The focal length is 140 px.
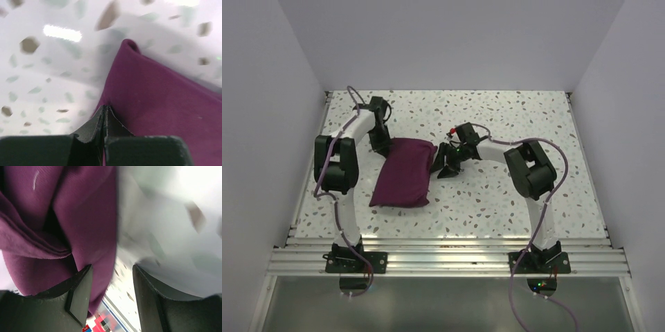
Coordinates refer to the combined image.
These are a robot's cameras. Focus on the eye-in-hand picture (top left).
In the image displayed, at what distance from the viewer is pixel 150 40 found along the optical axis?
12.9cm

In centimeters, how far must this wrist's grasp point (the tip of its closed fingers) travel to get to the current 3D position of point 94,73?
3.9

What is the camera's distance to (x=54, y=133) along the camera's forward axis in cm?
21.8

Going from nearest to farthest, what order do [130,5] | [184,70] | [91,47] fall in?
[130,5] < [91,47] < [184,70]

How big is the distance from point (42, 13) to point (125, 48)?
76mm

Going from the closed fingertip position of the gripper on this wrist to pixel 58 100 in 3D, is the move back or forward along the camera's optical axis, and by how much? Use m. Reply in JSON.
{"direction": "forward", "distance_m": 0.024}

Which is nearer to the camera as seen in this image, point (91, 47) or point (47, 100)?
point (91, 47)

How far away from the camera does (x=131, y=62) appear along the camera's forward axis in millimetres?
133

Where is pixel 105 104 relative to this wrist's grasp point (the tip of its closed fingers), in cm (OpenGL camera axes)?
(-0.1, 0.0, -1.1)

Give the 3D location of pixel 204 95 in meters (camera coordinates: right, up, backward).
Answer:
(0.107, -0.013, -0.156)

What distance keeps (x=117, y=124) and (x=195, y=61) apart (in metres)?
0.12

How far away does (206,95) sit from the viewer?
0.16 metres

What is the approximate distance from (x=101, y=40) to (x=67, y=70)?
5.1 cm

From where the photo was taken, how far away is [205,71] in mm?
156

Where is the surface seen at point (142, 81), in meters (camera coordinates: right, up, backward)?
(0.031, 0.003, -0.143)

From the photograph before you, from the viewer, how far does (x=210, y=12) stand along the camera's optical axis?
0.380ft

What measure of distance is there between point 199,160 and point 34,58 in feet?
0.88

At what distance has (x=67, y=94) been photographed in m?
0.17

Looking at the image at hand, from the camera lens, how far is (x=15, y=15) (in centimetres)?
10.9

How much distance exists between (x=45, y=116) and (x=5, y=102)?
0.170 feet

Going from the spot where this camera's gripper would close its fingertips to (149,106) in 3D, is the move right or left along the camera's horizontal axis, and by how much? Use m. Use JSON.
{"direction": "right", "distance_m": 0.050}

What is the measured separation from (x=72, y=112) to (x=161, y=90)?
0.12 m

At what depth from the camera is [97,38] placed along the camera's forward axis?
0.410ft

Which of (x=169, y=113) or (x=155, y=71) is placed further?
(x=169, y=113)

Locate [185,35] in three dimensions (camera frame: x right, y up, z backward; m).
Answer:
(0.069, 0.046, -0.128)

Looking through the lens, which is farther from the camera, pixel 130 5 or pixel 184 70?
pixel 184 70

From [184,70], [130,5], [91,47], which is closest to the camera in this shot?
[130,5]
